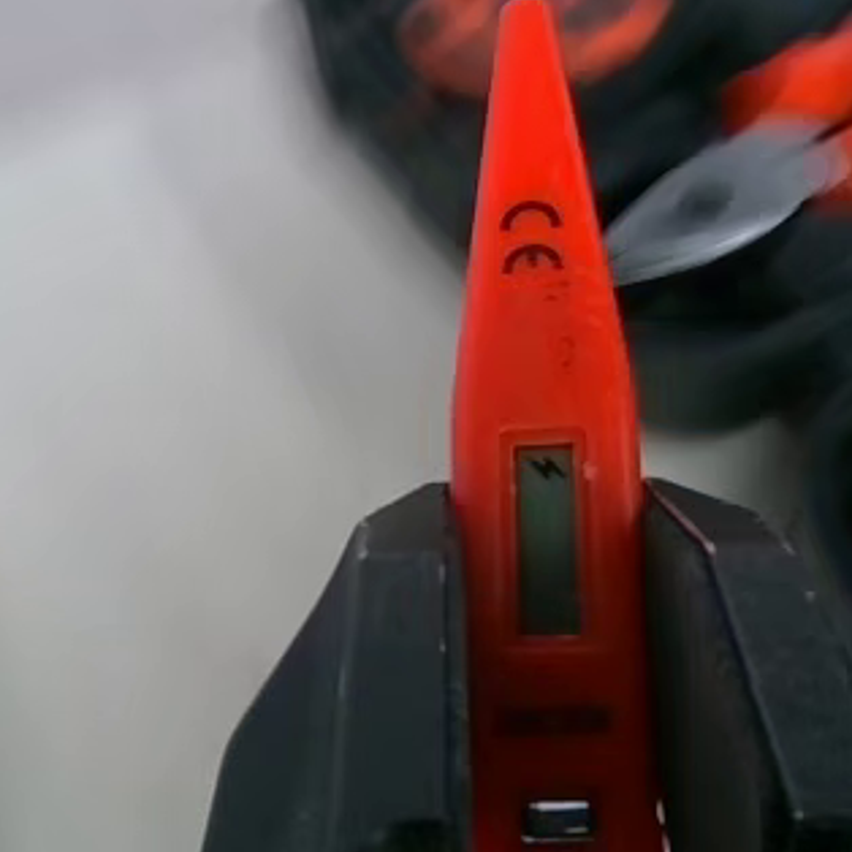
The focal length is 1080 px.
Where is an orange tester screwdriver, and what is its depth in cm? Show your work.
Position in the image: (546, 492)
Opposite edges: (451, 485), (638, 480)
Size in pixels = √((638 - 451)² + (485 - 480)²) = 187 px
Physical size ≈ 1.5 cm
Depth = focal length × physical size / size in pixels = 1080 × 1.5 / 187 = 8.7 cm
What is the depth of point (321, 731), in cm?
6.4
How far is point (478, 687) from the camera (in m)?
0.084
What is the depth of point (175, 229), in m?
0.199
